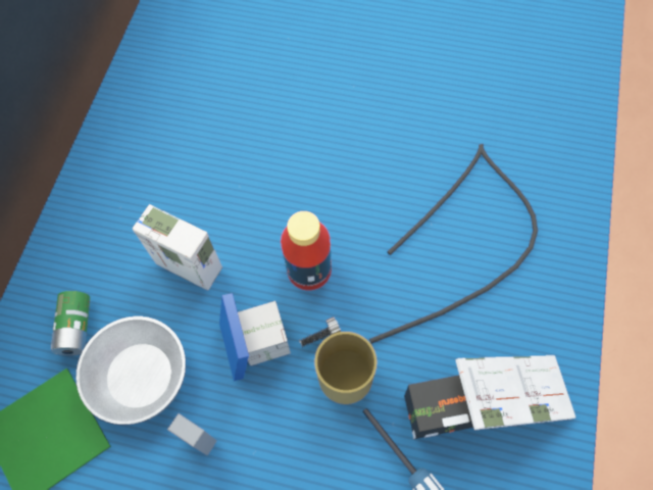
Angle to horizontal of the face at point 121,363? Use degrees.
0°.
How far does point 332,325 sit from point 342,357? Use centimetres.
3.7 centimetres.
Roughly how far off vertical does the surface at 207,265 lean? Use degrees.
0°.
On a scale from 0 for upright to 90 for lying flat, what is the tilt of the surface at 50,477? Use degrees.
90°.
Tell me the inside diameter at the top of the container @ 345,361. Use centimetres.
5.4 centimetres.
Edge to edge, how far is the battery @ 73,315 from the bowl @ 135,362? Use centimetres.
1.1 centimetres.
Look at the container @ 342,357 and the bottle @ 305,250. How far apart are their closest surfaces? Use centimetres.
7.2 centimetres.
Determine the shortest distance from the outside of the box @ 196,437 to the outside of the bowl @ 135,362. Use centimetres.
2.5 centimetres.
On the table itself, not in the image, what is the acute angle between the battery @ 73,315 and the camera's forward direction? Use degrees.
0°.
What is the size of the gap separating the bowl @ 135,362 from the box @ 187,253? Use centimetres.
5.9 centimetres.
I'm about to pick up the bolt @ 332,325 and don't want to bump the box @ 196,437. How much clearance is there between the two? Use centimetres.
12.4 centimetres.
